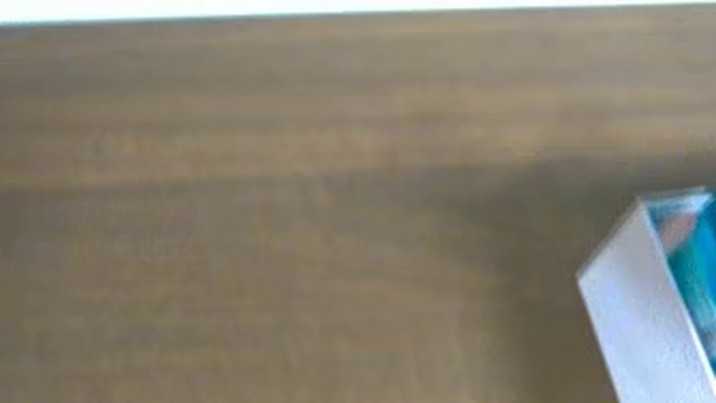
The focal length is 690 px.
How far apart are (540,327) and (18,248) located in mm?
322

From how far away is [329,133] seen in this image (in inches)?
18.87

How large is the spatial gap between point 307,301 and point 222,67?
19.5cm

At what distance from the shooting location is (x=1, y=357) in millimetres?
384

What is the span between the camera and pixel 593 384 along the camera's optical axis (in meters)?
0.393

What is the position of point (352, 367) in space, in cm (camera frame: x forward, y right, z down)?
(39.2, -0.3, 9.5)

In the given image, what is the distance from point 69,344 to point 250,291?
0.108 metres

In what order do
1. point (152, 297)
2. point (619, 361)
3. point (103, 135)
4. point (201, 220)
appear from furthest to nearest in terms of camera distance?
point (103, 135) → point (201, 220) → point (152, 297) → point (619, 361)

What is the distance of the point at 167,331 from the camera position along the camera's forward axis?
0.397m

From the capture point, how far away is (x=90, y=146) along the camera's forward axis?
0.464m

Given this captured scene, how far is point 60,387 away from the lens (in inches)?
14.84

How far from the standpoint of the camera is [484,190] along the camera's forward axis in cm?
46.0

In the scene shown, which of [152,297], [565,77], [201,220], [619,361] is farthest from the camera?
[565,77]

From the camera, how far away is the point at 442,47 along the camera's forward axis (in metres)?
0.525

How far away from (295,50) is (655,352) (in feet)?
1.052

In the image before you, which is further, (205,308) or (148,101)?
(148,101)

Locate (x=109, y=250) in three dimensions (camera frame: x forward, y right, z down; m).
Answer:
(0.423, -0.153, 0.031)

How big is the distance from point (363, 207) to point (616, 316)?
0.544ft

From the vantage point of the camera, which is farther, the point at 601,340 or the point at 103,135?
the point at 103,135

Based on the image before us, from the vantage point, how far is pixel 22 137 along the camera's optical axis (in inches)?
18.31

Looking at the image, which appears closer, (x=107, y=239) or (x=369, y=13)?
(x=107, y=239)

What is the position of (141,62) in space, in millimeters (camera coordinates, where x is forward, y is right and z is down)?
(504, -157, -100)

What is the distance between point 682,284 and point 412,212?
6.75 inches
